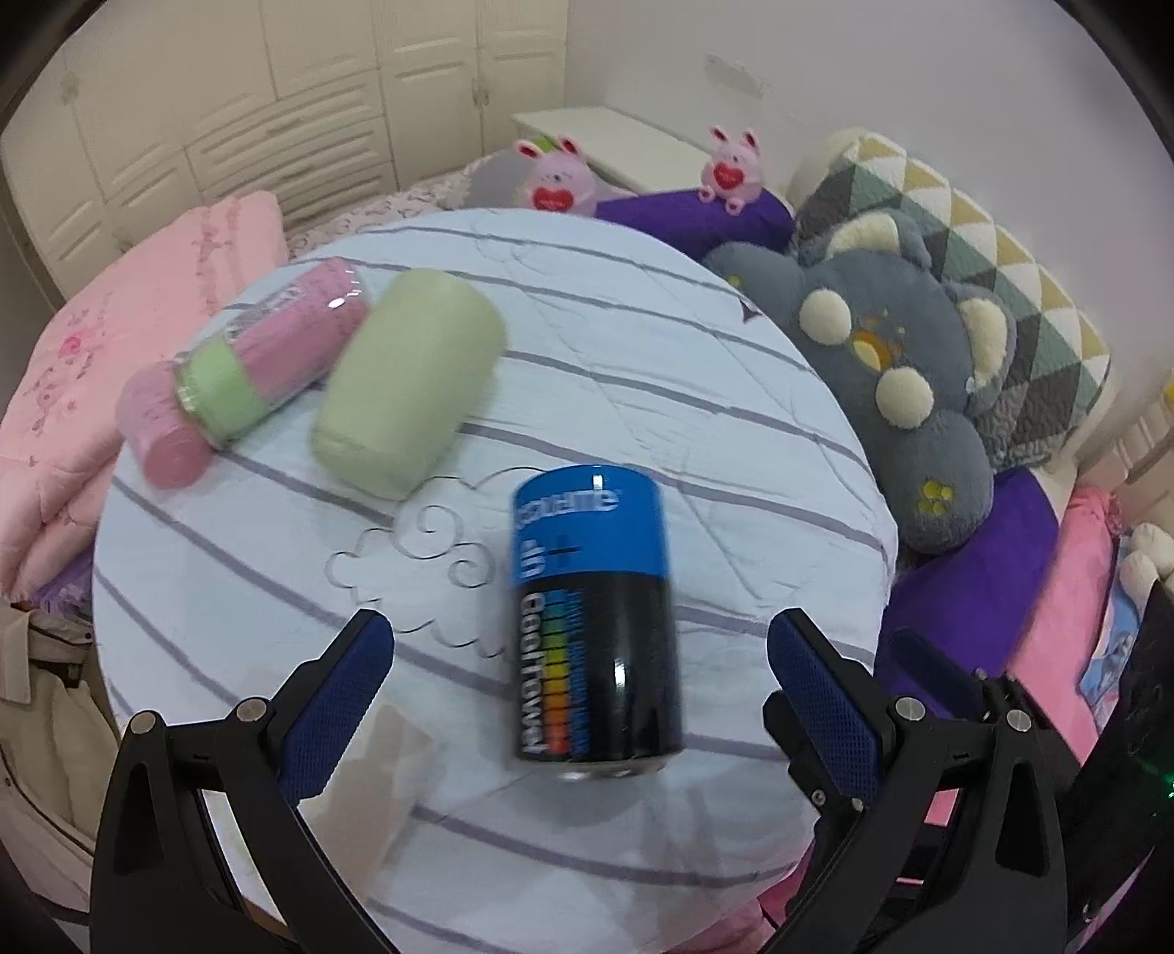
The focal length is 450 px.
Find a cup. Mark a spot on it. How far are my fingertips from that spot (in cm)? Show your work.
Where the fingertips would meet: pixel (576, 601), depth ≈ 13.1 cm
Cup: pixel (594, 624), depth ≈ 14.0 cm
Forward = object depth − fingertip depth = 14.0 − 13.1 = 0.9 cm
Right of the fingertips ≈ 0.6 cm
Down from the fingertips ≈ 1.0 cm
Distance = √(forward² + right² + down²) = √(0.9² + 0.6² + 1.0²) = 1.5 cm
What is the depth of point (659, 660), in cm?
14.0
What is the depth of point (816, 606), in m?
0.202
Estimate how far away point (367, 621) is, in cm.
9.8
